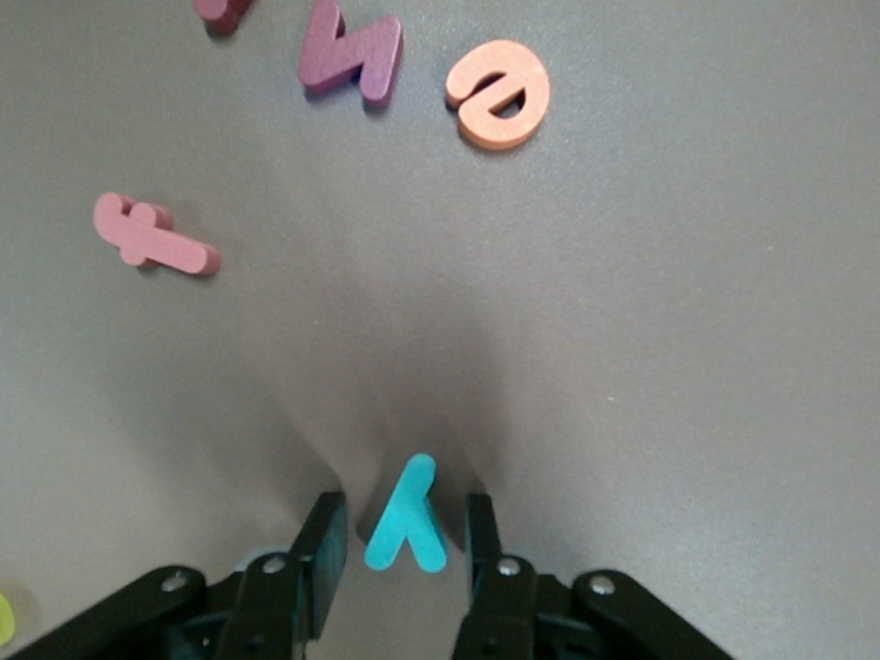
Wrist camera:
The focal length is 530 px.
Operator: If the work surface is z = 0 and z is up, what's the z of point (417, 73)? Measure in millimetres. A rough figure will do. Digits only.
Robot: 0
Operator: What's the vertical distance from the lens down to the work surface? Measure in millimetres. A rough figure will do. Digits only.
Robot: 152
